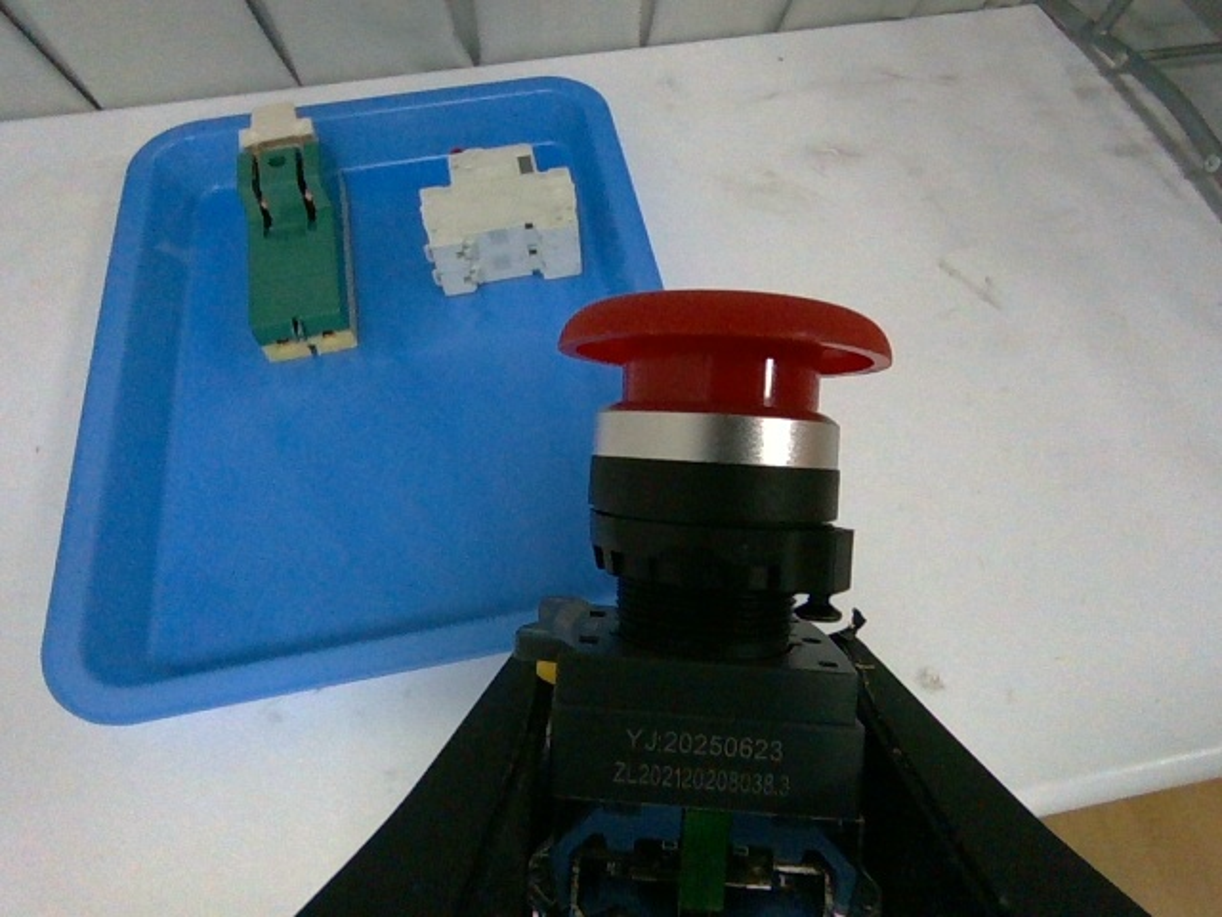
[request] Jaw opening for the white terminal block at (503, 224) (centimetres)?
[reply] 7.3 cm
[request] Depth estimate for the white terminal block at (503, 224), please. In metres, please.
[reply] 0.364 m
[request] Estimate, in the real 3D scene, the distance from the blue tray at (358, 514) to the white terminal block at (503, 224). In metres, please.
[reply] 0.152 m
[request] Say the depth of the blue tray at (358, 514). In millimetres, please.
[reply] 332 mm
